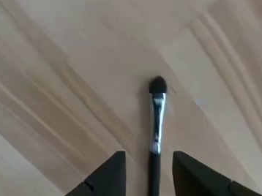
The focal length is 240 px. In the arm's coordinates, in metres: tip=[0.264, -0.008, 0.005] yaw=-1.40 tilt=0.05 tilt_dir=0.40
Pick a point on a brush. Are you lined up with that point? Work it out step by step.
Brush: at (154, 144)
Where the gripper would land: (150, 145)
Gap right in the picture ≈ 0.002 m
Gap up in the picture ≈ 0.001 m
Picture right, in the arm's axes = (cos(yaw), sin(yaw)) = (cos(-1.40), sin(-1.40)) = (0.170, -0.985)
Picture up, in the arm's axes = (-sin(yaw), cos(yaw)) = (0.985, 0.170)
Move = gap right × picture right + gap up × picture up = 0.002 × (0.170, -0.985) + 0.001 × (0.985, 0.170) = (0.001, -0.002) m
Target = tip + move = (0.264, -0.008) + (0.001, -0.002) = (0.265, -0.010) m
Length of the move = √(0.001² + (-0.002)²) = 0.002 m
Lined up (within 0.02 m)? 0.002 < 0.02, so yes
